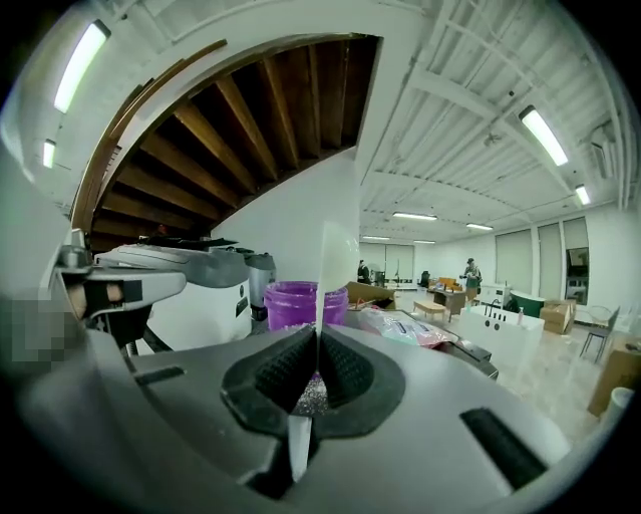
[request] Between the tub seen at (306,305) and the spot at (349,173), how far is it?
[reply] approx. 180.3 centimetres
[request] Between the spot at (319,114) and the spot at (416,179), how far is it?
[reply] approx. 199.5 centimetres
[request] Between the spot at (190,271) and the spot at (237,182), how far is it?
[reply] approx. 122.3 centimetres
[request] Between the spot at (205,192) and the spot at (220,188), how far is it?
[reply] approx. 15.1 centimetres
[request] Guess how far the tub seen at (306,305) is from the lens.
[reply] approx. 22.1 centimetres
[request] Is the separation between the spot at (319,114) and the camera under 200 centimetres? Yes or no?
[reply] yes
